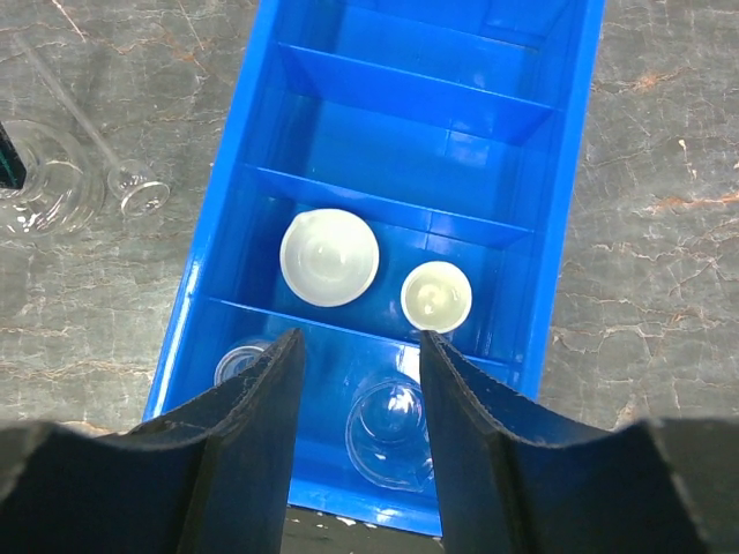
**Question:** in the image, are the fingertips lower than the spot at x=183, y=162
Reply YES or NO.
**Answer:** YES

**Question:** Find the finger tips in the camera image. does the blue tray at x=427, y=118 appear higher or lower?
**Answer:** Higher

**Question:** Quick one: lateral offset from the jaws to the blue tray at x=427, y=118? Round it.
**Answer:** 2 inches right

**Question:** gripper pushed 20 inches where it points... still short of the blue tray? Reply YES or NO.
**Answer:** NO

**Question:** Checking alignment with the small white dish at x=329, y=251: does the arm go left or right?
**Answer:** Left

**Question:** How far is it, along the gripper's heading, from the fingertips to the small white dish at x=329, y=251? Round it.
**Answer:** About 5 inches

